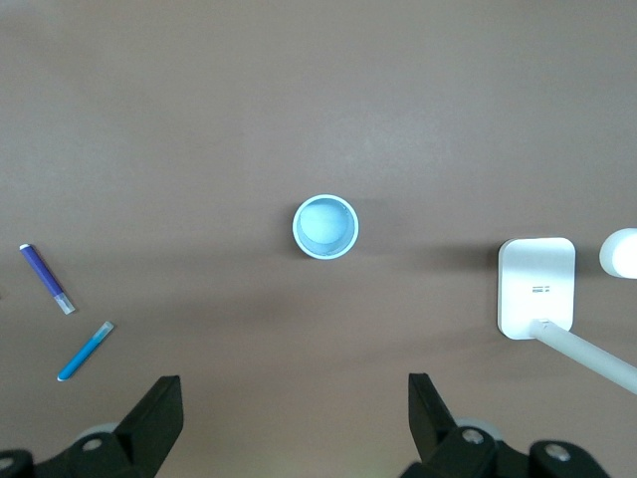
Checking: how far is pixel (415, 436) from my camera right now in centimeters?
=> 13.7 centimeters
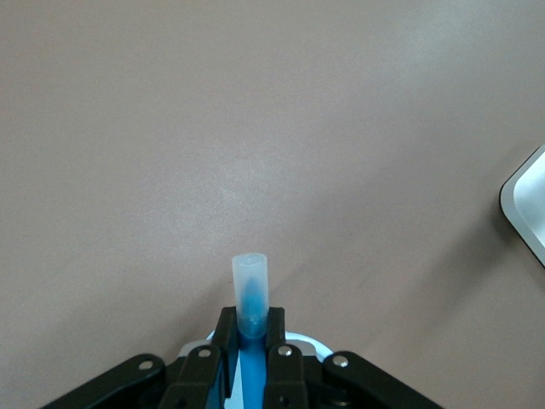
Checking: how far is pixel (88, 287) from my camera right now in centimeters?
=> 23.7 centimeters
